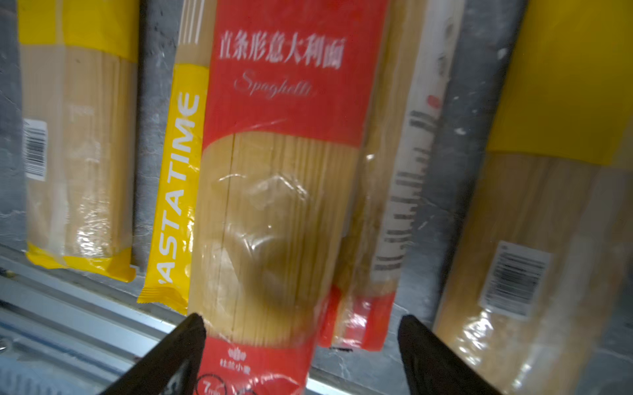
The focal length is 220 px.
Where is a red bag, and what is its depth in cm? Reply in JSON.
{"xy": [284, 103], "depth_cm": 10.5}
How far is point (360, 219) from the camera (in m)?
0.123
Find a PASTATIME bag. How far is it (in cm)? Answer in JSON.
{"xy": [178, 177], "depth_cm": 13.7}
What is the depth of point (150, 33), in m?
0.158
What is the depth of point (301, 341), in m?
0.118
